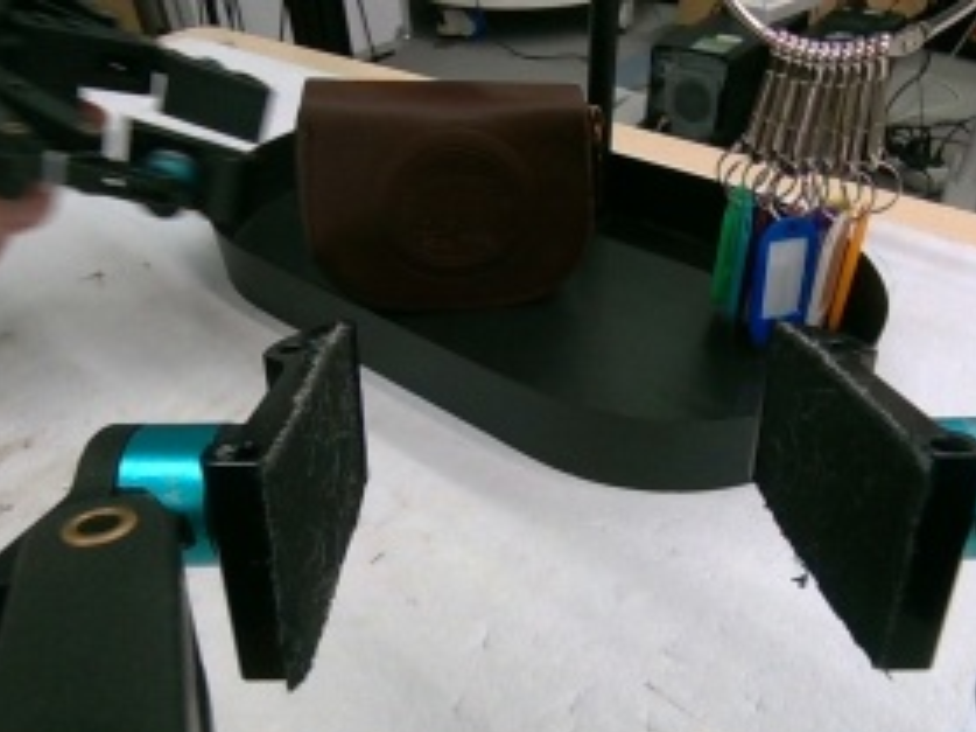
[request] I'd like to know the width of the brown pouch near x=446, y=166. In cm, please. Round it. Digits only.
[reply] 11
